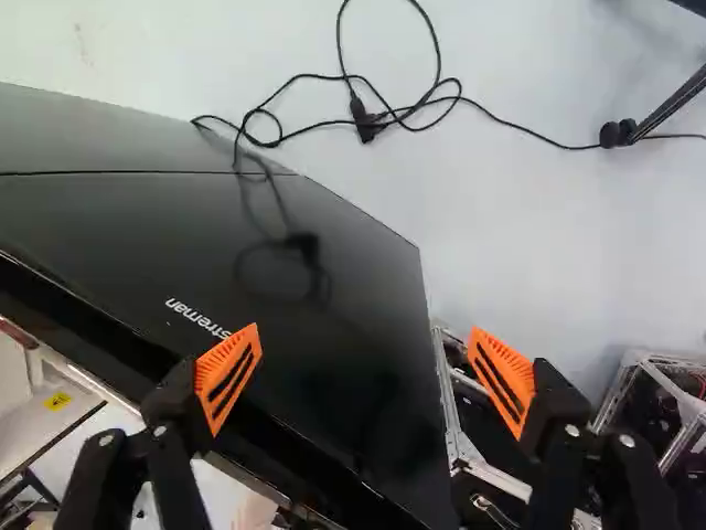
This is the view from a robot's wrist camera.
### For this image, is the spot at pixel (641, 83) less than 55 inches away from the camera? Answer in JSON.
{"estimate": true}

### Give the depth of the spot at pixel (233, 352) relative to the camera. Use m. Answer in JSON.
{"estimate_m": 0.147}

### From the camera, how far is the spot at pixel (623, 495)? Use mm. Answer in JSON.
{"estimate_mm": 84}

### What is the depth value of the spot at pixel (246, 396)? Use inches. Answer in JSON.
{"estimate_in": 6.9}

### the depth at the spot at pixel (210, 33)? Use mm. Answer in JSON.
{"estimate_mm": 788}

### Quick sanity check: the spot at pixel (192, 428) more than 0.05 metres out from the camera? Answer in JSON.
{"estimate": true}

